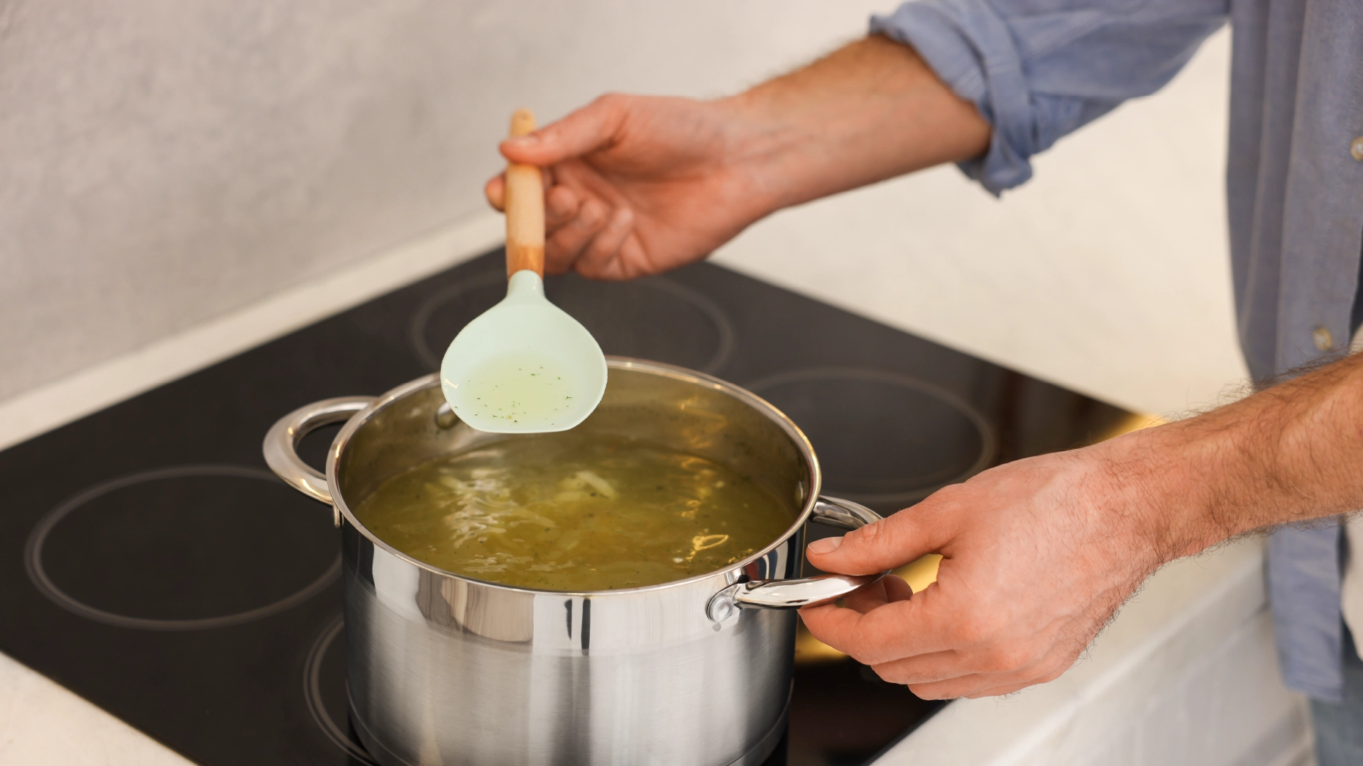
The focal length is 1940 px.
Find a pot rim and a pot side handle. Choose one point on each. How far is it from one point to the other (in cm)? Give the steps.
Pot rim: pixel (610, 364), depth ~ 96.0 cm
Pot side handle: pixel (801, 585), depth ~ 79.6 cm
Difference across the image ~ 12.5 cm
Depth difference = 96.0 - 79.6 = 16.4 cm
Straight-line distance = sqrt(difference across the image**2 + depth difference**2) = sqrt(12.5**2 + 16.4**2) = 20.6 cm
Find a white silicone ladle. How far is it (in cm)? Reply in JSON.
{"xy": [522, 335], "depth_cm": 95.3}
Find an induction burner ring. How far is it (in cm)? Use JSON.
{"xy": [647, 285], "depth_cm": 130.6}
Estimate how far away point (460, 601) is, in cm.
77.5
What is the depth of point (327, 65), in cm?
123.2
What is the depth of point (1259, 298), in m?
1.15
